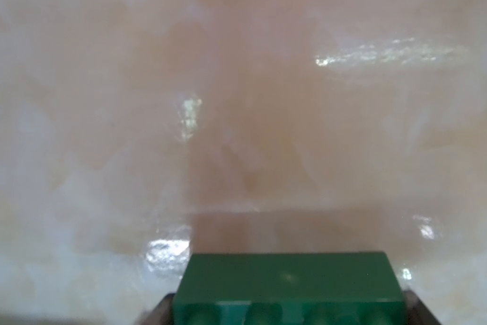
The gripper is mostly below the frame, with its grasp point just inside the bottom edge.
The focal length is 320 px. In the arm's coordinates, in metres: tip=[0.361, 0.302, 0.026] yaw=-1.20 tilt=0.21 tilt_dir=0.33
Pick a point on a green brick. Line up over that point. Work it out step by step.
Green brick: at (289, 289)
Where the gripper would land: (285, 315)
Offset right in the image ≈ 0.001 m
Offset up in the image ≈ 0.011 m
Image right, in the arm's axes = (cos(yaw), sin(yaw)) = (cos(-1.20), sin(-1.20)) = (0.362, -0.932)
Image up, in the arm's axes = (-sin(yaw), cos(yaw)) = (0.932, 0.362)
Move = offset right · image right + offset up · image up = 0.001 · (0.362, -0.932) + 0.011 · (0.932, 0.362) = (0.011, 0.003) m
New position = tip + move = (0.361, 0.302) + (0.011, 0.003) = (0.372, 0.305) m
Distance to move = √(0.011² + 0.003²) = 0.011 m
Lined up before moving (within 0.02 m)? 0.011 < 0.02, so yes
